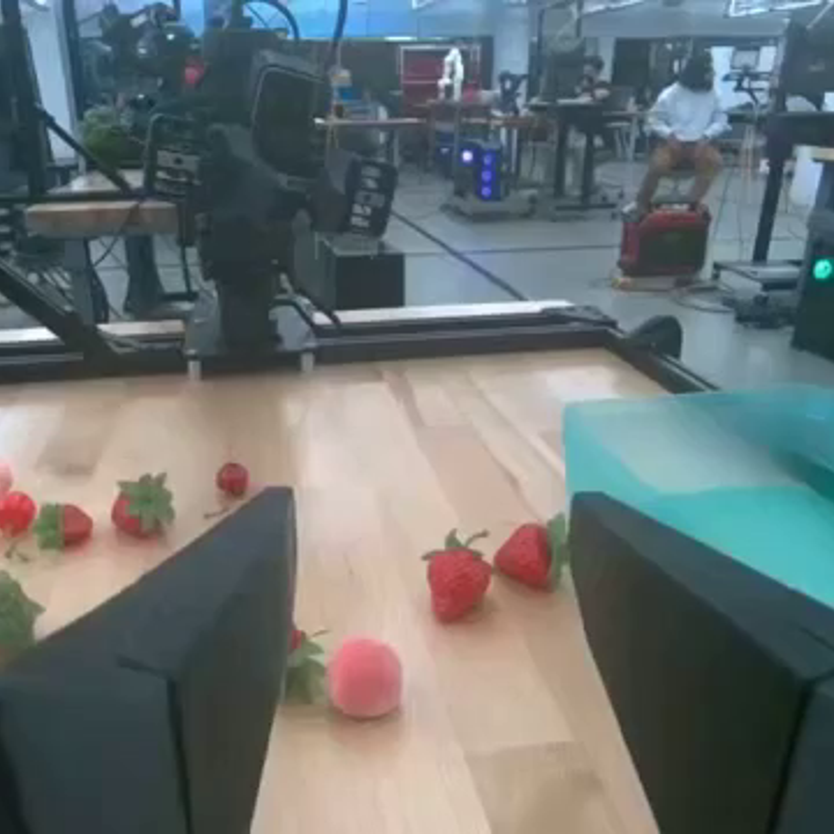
With respect to the gripper tips, the lateral displacement of the green leafy cap near (147, 494) is 13.7 cm to the left.
The forward offset of the green leafy cap near (147, 494) from the gripper's fingertips along the gripper's pointing direction is 30.9 cm.
